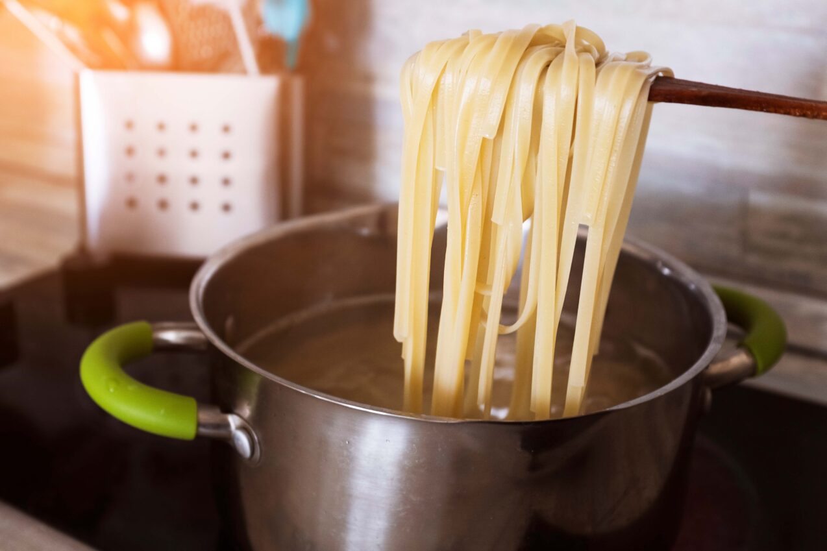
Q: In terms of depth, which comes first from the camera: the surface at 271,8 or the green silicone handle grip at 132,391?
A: green silicone handle grip at 132,391
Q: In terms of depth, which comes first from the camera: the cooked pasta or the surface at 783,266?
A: cooked pasta
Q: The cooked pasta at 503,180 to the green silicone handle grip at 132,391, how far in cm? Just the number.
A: 17.4
